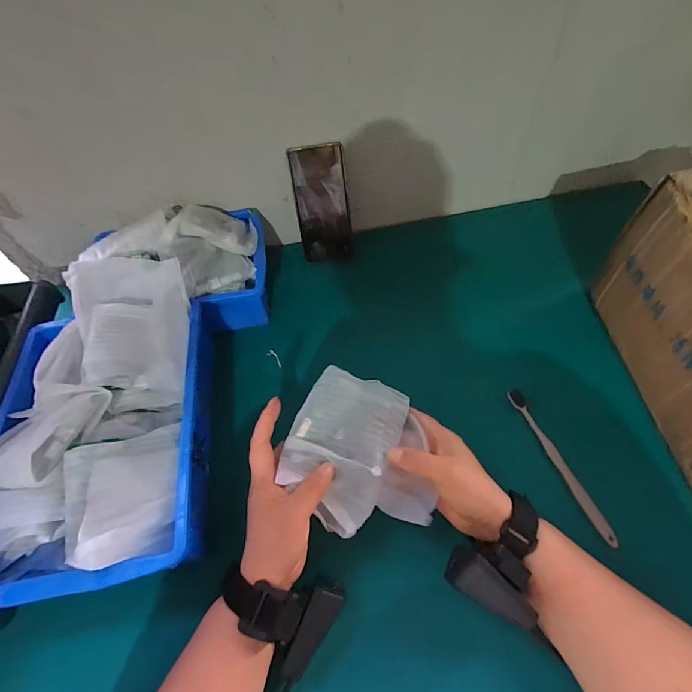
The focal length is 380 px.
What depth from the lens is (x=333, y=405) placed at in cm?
37.4

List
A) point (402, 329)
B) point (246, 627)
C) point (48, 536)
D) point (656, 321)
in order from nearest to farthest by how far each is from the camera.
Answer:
point (246, 627) < point (48, 536) < point (656, 321) < point (402, 329)

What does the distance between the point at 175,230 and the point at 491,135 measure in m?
0.45

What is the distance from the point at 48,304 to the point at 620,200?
847 millimetres

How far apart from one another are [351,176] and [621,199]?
432mm

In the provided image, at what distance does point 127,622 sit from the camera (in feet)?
1.18

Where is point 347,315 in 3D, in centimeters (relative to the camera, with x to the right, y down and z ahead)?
(0.2, -4.4, 54.4)

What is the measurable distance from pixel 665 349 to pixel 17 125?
77.4 cm

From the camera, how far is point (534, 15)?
1.475 feet

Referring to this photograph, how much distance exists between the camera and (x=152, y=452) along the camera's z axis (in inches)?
13.81

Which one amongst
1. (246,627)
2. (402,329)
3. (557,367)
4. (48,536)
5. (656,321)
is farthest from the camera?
(402,329)

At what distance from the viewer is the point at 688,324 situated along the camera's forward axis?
0.36 m

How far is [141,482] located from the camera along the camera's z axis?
0.33 m

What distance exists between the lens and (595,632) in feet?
0.92

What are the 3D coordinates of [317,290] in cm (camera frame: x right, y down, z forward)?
(-4.2, -8.1, 56.1)

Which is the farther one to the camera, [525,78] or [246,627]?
[525,78]

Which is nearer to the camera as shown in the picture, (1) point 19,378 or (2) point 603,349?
(1) point 19,378

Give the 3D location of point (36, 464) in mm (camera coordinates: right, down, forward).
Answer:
(-253, 97, 313)

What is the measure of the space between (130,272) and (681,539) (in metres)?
0.62

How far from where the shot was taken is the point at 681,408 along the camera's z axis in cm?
37.7

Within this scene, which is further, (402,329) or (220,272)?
(402,329)

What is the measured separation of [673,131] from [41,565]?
100.9 centimetres

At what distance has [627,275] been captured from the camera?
439mm
